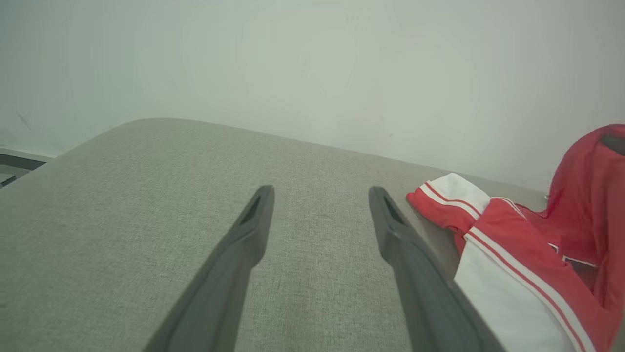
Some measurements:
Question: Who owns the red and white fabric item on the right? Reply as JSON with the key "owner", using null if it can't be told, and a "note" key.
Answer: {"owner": null, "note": "can't tell from the photo"}

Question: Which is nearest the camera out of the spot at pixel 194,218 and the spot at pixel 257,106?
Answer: The spot at pixel 194,218

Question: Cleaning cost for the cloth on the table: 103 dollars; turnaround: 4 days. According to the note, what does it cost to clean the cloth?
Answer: Cleaning the cloth costs 103 dollars.

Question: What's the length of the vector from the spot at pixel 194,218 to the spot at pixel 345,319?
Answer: ~0.17 meters

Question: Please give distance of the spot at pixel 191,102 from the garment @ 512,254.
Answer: ~0.68 meters

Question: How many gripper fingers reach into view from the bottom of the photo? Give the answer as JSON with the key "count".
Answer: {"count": 2}

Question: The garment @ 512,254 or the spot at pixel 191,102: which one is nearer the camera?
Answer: The garment @ 512,254

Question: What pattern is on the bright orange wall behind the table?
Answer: The wall is plain and whitish, not orange.

